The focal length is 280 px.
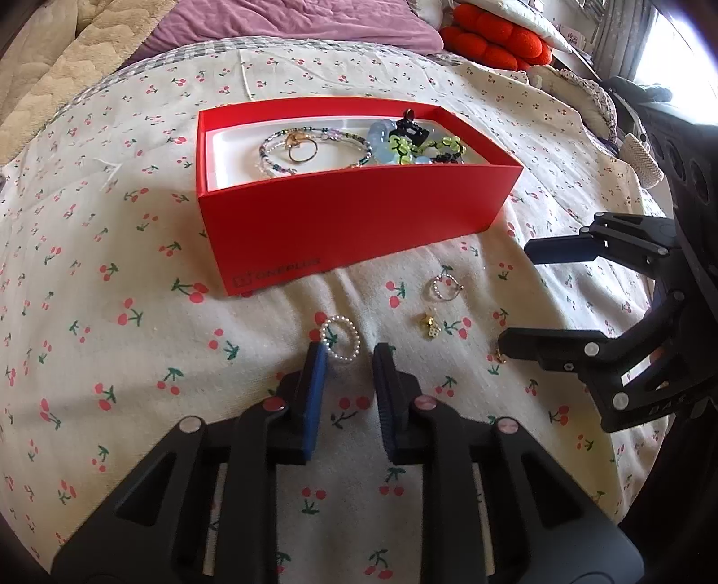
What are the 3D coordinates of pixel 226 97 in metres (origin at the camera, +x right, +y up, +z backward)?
(-0.134, 0.207, -0.236)

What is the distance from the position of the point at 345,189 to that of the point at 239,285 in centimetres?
6.1

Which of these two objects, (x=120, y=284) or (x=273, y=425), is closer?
(x=273, y=425)

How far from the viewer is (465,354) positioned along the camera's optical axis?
0.419 feet

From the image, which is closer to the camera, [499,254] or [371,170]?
[371,170]

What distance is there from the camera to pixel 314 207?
10.0cm

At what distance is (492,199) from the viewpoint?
14.9 cm

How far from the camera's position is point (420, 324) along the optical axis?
132 mm

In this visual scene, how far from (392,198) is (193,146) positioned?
173mm

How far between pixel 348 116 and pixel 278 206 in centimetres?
11.1

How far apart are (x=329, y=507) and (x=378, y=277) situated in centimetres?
10.9

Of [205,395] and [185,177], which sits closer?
[205,395]

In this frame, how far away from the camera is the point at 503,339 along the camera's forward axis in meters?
0.115

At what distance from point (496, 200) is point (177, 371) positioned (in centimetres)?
19.6

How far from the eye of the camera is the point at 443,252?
6.20 inches

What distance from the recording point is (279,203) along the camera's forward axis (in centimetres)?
9.2

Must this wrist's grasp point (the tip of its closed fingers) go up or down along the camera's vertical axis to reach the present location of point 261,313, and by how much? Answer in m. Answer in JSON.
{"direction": "up", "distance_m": 0.021}

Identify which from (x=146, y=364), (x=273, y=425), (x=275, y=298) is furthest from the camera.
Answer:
(x=275, y=298)

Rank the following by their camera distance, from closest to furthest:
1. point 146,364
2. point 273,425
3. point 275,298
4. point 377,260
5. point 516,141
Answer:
point 273,425, point 146,364, point 275,298, point 377,260, point 516,141

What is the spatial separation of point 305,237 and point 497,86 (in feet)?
1.696

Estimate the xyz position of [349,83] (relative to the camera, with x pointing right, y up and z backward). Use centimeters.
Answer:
(0.4, 26.2, -29.6)

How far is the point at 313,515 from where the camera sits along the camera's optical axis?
0.075 metres

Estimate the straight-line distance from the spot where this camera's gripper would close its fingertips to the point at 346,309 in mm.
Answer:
23

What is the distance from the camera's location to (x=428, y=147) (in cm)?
15.4

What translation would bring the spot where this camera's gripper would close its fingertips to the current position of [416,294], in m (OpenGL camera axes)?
(0.036, 0.029, -0.010)

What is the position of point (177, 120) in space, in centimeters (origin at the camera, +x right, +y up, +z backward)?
(-16.3, 15.7, -19.5)

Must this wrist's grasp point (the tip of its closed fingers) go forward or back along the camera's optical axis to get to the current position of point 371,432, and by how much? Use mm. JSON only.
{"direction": "back", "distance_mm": 32}
